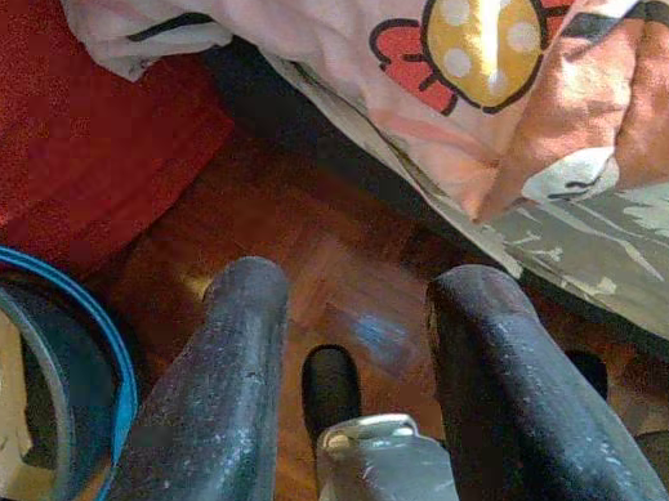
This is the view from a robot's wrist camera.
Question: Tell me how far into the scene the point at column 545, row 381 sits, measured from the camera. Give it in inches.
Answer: Maybe 2.5 in.

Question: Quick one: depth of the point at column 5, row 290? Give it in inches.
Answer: The point at column 5, row 290 sits about 15.2 in away.

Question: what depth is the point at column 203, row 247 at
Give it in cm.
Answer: Somewhere near 68.1 cm.

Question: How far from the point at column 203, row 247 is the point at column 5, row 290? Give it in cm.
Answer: Just about 30.7 cm.

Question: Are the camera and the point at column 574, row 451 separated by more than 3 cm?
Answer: yes

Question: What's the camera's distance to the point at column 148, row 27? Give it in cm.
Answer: That's 35.9 cm.

